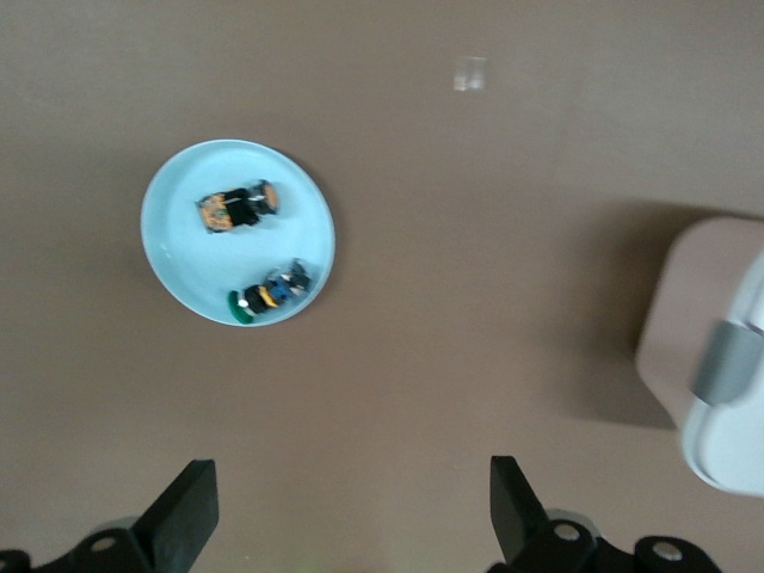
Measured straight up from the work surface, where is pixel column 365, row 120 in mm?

Relative to the work surface, the height of pixel column 365, row 120 is 0 mm.

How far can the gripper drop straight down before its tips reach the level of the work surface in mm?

The tool tip's height over the work surface is 324 mm.

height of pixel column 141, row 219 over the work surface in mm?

Measured up from the work surface, pixel column 141, row 219 is at 16 mm.

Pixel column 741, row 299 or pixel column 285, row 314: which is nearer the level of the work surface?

Of pixel column 741, row 299 and pixel column 285, row 314, pixel column 285, row 314 is lower.

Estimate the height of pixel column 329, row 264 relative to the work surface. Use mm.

Relative to the work surface, the height of pixel column 329, row 264 is 17 mm.

